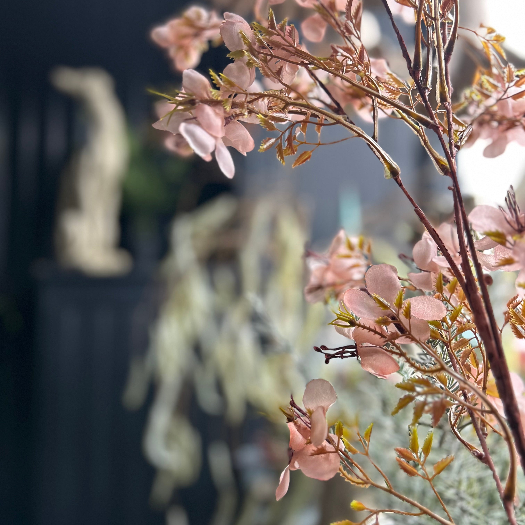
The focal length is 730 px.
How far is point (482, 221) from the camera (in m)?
0.40
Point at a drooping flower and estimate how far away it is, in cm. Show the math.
Location: (312, 438)
Edge pixels: (278, 500), (323, 379)
Apparent span = √((323 - 278)² + (500 - 379)²) = 129 px
Actual span ≈ 7.3 cm
Distance from the camera = focal length × actual span / apparent span = 730 × 7.3 / 129 = 41.3 cm
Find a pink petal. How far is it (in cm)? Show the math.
Location: (318, 462)
Edge pixels: (294, 457), (338, 465)
Apparent span = √((338 - 294)² + (465 - 457)²) = 45 px
Actual span ≈ 2.6 cm
Distance from the camera = focal length × actual span / apparent span = 730 × 2.6 / 45 = 42.2 cm
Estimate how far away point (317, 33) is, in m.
0.46
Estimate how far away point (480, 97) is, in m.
0.45
